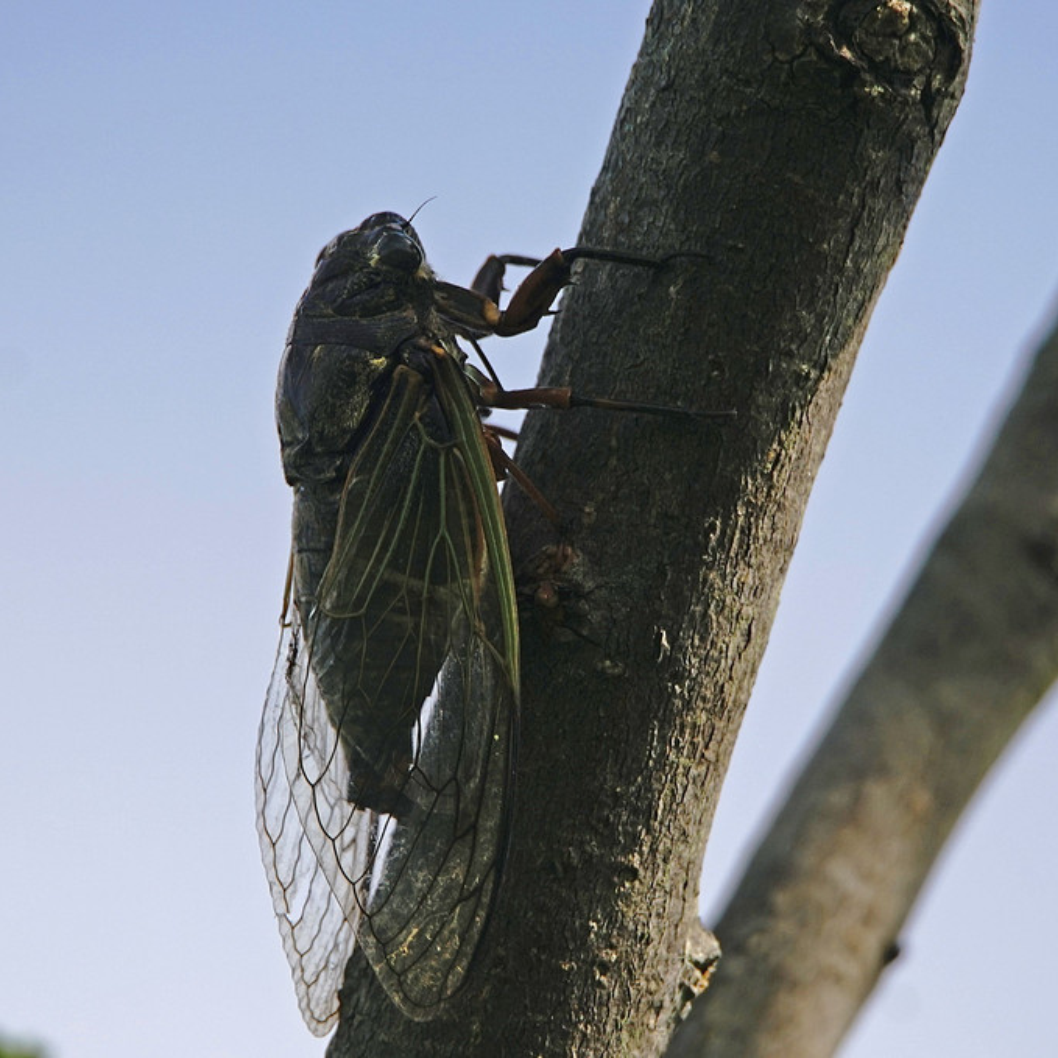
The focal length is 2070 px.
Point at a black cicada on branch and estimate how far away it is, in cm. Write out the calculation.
Location: (396, 620)
Edges: (321, 1033), (410, 226)
Span in pixels = √((410 − 321)² + (1033 − 226)²) = 812 px
Physical span ≈ 6.3 cm
Depth = focal length × physical span / span in pixels = 2070 × 6.3 / 812 = 16.1 cm
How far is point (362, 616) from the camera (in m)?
0.160
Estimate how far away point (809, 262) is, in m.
0.128
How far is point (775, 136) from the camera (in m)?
0.128
